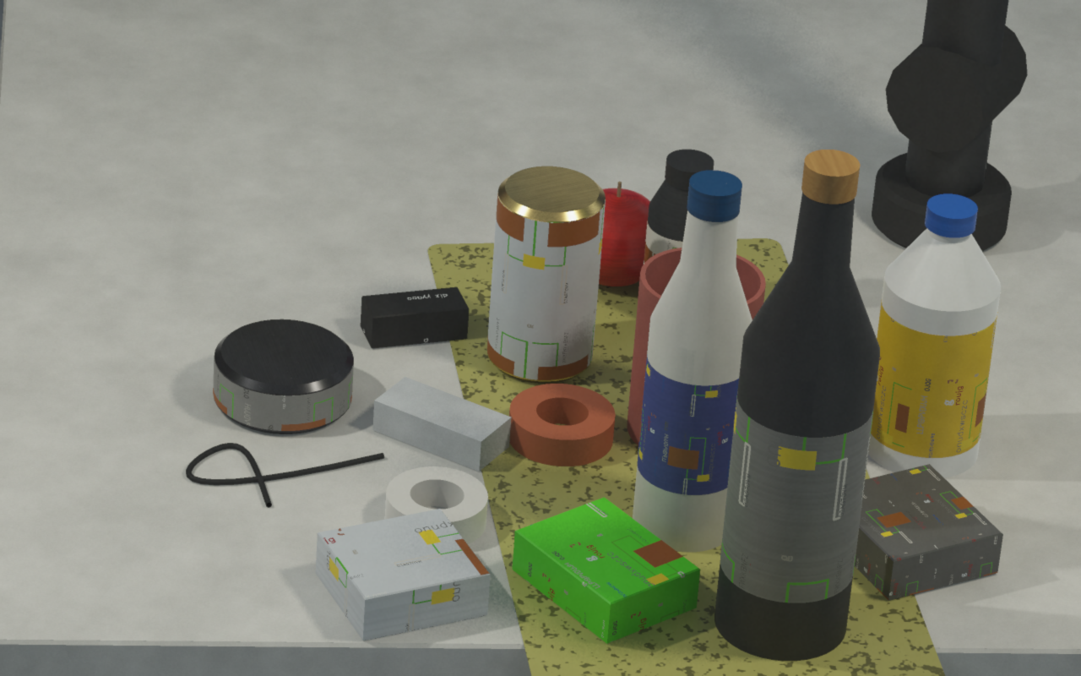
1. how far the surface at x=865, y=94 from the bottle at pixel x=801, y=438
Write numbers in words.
seventy-two centimetres
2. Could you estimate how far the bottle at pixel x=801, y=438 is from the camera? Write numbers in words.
two hundred forty centimetres
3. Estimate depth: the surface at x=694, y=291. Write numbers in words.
two hundred forty-nine centimetres
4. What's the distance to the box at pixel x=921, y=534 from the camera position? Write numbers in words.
two hundred fifty-four centimetres
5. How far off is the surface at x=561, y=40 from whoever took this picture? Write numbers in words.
three hundred eleven centimetres
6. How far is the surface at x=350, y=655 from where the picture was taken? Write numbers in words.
two hundred forty-seven centimetres
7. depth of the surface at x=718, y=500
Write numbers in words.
two hundred fifty-five centimetres
